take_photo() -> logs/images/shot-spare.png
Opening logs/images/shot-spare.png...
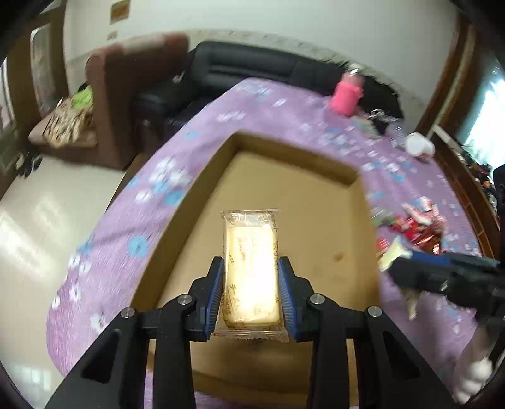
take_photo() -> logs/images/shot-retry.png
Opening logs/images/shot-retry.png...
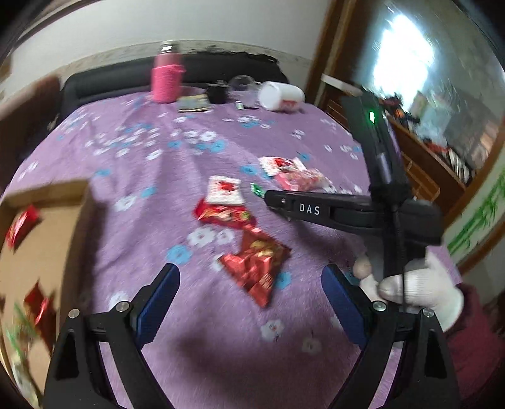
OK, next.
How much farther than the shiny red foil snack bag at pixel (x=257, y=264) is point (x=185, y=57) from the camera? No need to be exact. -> 34 in.
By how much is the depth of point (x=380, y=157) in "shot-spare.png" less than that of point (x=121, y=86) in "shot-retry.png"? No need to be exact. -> 21 in.
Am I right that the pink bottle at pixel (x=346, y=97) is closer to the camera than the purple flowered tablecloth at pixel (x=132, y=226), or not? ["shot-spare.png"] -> No.
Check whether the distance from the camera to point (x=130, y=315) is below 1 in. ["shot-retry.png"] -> No.
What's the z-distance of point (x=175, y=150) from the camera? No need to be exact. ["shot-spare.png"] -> 11 in.
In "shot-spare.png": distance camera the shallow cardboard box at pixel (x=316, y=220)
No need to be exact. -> 9 in.
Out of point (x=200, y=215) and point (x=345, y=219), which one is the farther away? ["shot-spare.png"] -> Point (x=345, y=219).
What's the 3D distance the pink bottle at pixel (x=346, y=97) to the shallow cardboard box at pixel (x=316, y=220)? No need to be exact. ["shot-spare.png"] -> 20 in.
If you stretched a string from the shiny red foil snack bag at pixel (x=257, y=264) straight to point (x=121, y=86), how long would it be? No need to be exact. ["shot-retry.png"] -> 60 in.
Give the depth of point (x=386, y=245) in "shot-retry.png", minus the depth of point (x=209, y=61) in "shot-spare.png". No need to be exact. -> -42 in.
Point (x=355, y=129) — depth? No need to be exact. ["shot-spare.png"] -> 19 in.
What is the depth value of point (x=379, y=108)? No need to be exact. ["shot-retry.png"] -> 4 in.
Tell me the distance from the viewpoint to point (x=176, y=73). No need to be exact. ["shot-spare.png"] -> 48 in.
